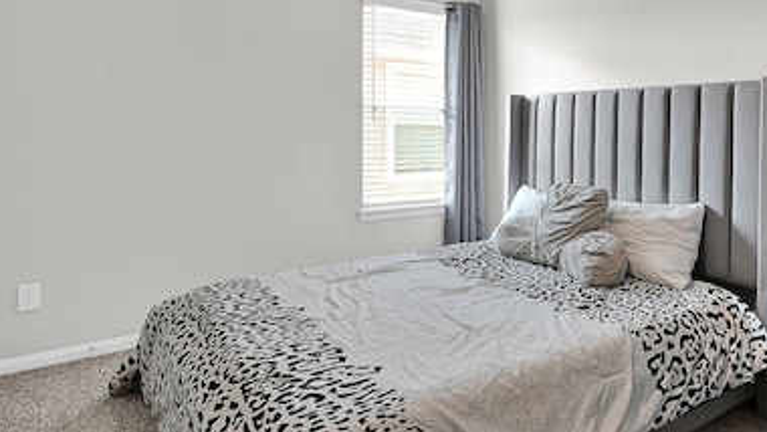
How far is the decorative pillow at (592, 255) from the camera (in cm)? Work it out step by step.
Opposite edges: (557, 261), (628, 261)
Real size ≈ 31.8 cm
Size in the image = 628 − 557 = 71 px
Focal length ≈ 570 px
Distance from the camera = focal length × real size / size in the image = 570 × 31.8 / 71 = 255.3 cm
